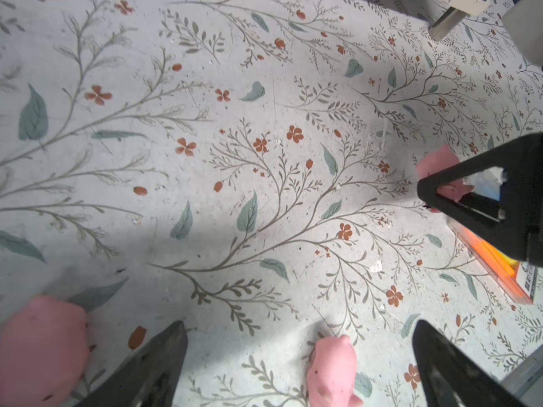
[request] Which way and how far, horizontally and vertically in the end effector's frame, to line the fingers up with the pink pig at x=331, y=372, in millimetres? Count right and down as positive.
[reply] [23, 74]
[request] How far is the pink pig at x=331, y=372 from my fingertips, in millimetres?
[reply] 82
